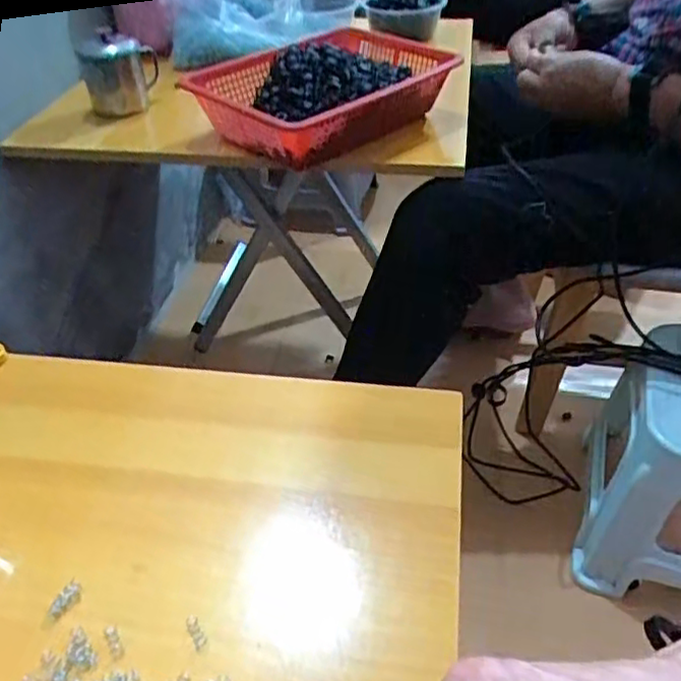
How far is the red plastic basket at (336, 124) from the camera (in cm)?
84.4
